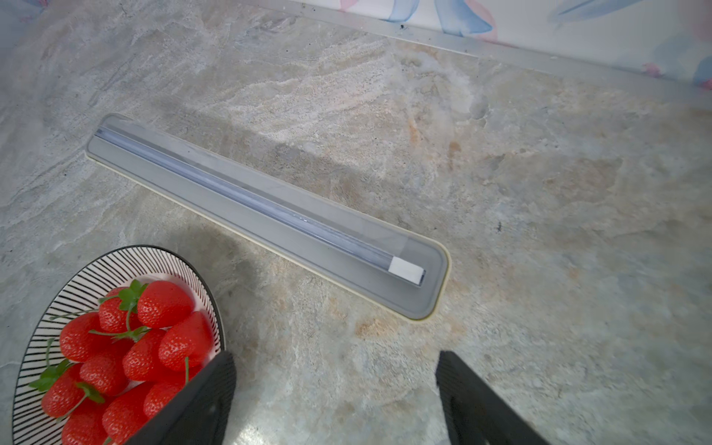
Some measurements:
At which pixel can you see the strawberry plate, and how far away, in centimetres?
(115, 266), 25 centimeters
How far is the spot at pixel (536, 164) away from the spot at pixel (624, 278), in centimetres? Roughly is fine.
11
Say the depth of the spot at pixel (85, 345). Give it in centimetres. Roughly is fine.
22
